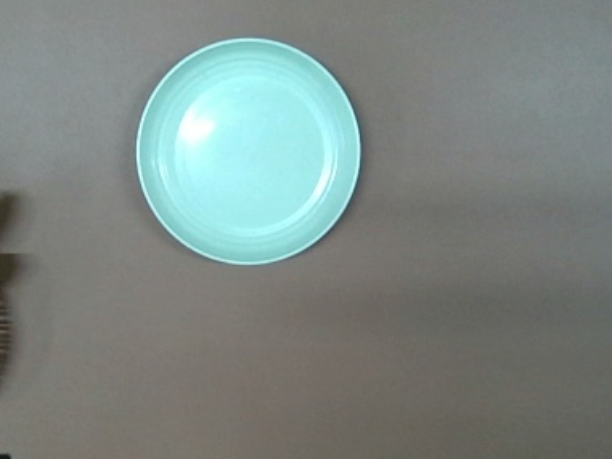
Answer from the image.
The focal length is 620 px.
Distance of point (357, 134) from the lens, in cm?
Close to 56 cm.
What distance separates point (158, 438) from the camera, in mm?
Looks like 607 mm.
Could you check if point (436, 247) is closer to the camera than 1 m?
Yes.
